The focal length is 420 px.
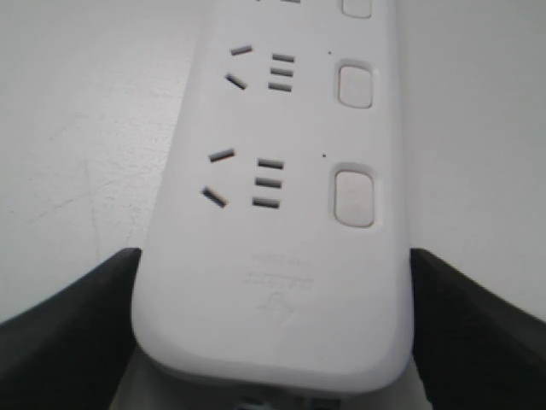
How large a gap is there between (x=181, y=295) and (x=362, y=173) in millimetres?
58

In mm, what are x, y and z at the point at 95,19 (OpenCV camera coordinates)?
(-74, -70, 177)

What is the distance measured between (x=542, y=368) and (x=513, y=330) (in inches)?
0.49

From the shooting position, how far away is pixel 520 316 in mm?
82

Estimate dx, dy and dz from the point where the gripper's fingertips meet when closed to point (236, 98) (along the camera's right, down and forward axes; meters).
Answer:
(-0.012, -0.057, 0.003)

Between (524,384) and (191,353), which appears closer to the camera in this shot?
(524,384)

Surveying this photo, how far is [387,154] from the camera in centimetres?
12.2

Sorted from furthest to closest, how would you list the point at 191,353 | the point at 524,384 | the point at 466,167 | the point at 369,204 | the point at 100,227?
the point at 466,167 > the point at 100,227 > the point at 369,204 > the point at 191,353 > the point at 524,384

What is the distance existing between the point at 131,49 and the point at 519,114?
0.17 metres

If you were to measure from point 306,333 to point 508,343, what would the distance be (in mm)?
40

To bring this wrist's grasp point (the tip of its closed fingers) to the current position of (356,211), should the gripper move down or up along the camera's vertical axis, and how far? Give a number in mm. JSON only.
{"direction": "up", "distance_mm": 25}

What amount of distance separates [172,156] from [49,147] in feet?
0.20

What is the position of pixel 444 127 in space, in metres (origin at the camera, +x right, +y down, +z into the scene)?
(0.071, -0.024, 0.173)

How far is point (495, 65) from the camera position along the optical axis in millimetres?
193

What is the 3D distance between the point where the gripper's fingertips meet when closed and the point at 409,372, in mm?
48

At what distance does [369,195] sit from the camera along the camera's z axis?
0.375ft

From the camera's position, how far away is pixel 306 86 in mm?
128

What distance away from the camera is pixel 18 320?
0.08m

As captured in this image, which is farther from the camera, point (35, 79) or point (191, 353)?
point (35, 79)

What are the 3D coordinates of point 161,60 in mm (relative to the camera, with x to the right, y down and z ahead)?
(-45, -51, 171)

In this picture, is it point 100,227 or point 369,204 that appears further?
point 100,227

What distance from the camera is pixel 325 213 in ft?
0.36

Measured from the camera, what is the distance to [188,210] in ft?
0.34

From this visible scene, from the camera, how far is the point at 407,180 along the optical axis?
0.522 feet

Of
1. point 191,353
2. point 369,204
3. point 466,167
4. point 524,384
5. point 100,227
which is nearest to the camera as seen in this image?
point 524,384

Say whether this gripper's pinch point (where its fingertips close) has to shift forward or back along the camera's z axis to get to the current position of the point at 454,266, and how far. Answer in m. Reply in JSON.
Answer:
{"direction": "forward", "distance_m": 0.026}

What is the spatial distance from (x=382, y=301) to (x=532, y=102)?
0.449 feet
